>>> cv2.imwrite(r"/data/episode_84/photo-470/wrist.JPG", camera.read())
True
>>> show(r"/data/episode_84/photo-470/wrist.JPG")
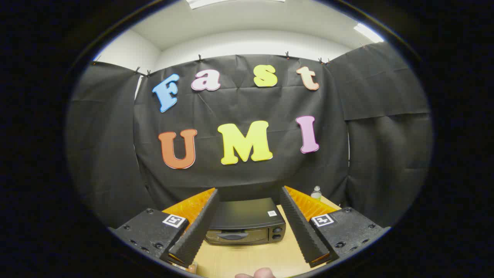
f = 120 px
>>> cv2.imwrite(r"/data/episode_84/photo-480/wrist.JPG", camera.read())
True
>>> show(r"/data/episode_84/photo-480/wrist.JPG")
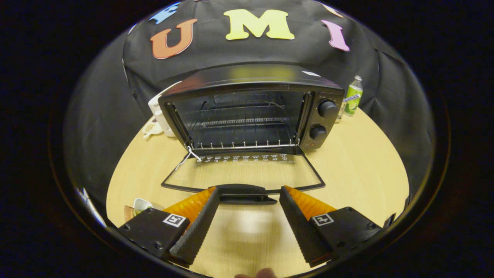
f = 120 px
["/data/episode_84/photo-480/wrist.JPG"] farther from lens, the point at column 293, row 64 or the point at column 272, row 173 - the point at column 293, row 64
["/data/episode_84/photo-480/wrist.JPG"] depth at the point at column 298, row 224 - 7.2 cm
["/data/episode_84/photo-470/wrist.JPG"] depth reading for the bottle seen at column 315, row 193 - 56.3 cm
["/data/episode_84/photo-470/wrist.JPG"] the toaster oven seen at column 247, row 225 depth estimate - 34.9 cm
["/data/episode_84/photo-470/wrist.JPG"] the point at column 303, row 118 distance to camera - 86.3 cm
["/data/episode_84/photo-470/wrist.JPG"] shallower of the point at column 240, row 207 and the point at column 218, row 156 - the point at column 240, row 207
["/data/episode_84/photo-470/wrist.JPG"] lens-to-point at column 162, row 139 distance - 73.3 cm
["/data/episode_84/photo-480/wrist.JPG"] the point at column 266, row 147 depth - 26.5 cm
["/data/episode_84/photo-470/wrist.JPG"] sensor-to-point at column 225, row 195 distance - 75.0 cm
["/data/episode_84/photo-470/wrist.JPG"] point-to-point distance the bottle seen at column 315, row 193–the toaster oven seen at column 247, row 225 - 43.3 cm
